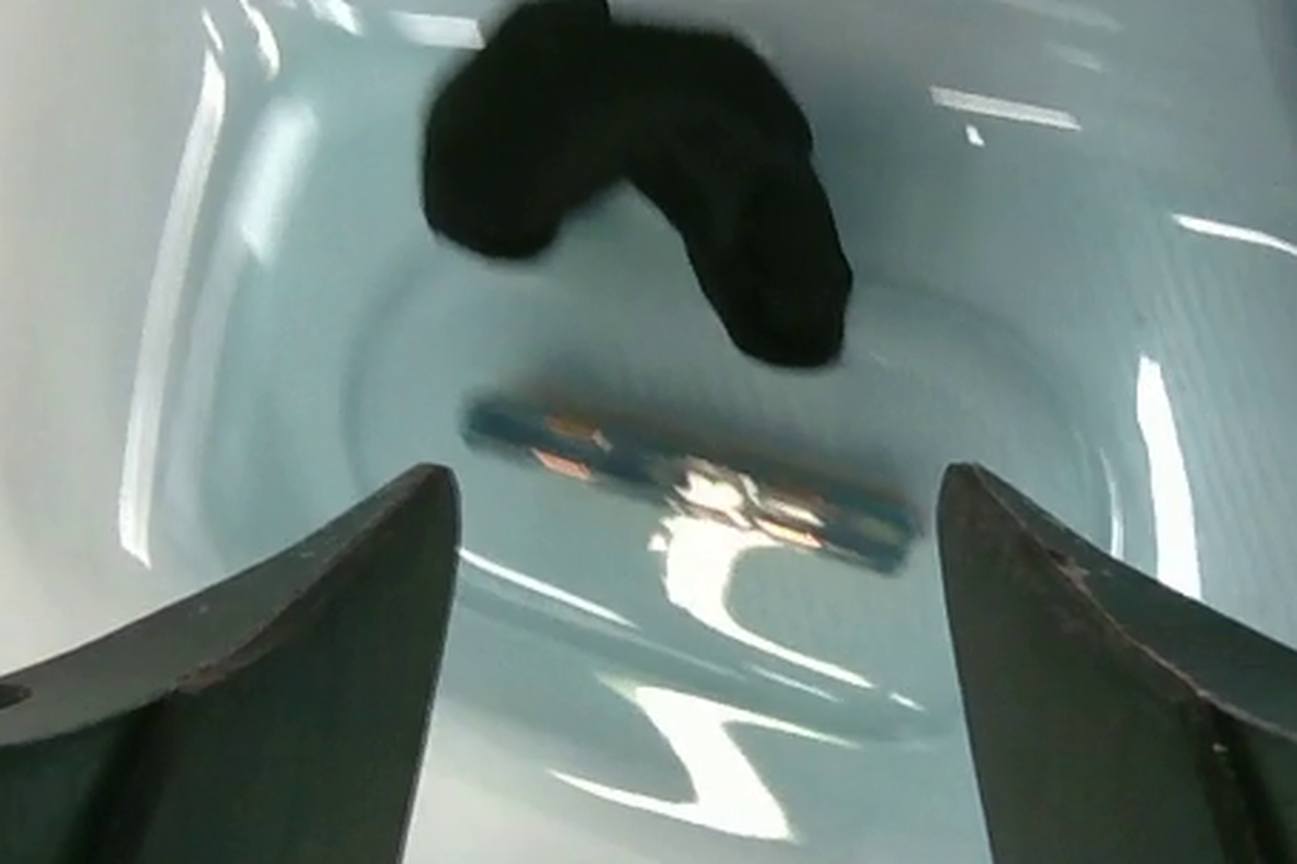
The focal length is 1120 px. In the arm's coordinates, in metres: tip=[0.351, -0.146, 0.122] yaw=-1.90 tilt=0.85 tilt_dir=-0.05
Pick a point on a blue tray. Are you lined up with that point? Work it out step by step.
Blue tray: at (58, 209)
Where the gripper would land, going straight down: (842, 392)
Offset right in the picture ≈ -0.217 m
Offset up in the picture ≈ 0.041 m
Picture right, in the arm's axes = (cos(yaw), sin(yaw)) = (cos(-1.90), sin(-1.90)) = (-0.323, -0.946)
Picture up, in the arm's axes = (-sin(yaw), cos(yaw)) = (0.946, -0.323)
Move = offset right × picture right + offset up × picture up = -0.217 × (-0.323, -0.946) + 0.041 × (0.946, -0.323) = (0.109, 0.192) m
New position = tip + move = (0.351, -0.146) + (0.109, 0.192) = (0.460, 0.046) m
Length of the move = √(0.109² + 0.192²) = 0.221 m
Lined up (within 0.02 m)? 0.221 ≥ 0.02, so no
